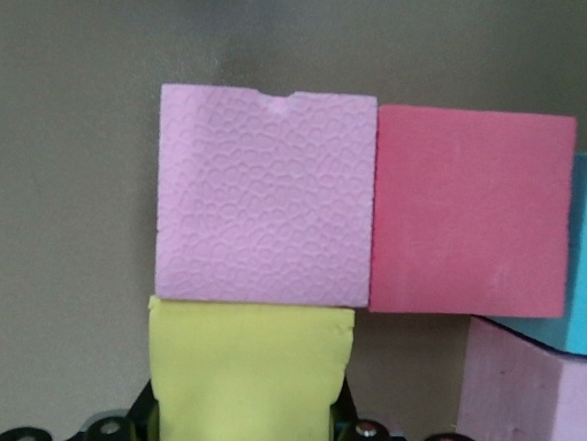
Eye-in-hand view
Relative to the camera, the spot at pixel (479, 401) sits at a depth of 178 mm.
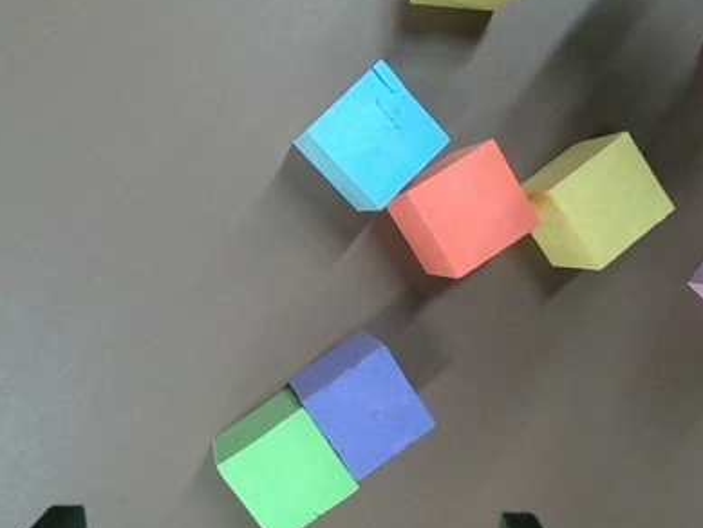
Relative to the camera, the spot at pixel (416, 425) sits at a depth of 410 mm.
